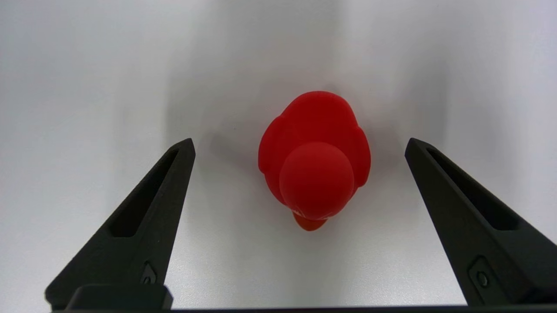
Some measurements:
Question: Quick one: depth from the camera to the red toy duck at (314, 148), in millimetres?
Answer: Close to 102 mm.

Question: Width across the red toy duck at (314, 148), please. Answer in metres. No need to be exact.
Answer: Close to 0.05 m.

